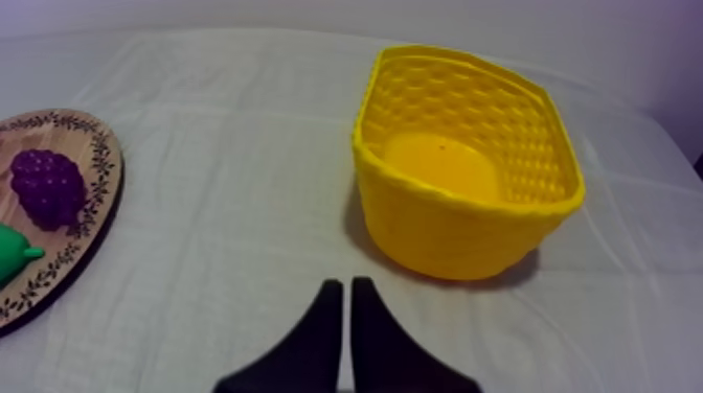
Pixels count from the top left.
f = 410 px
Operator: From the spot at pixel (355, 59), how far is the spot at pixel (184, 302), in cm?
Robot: Best guess: 39.8 cm.
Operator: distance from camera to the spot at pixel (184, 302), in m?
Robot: Roughly 0.263 m from the viewpoint.
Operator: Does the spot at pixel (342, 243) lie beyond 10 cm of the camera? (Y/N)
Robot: Y
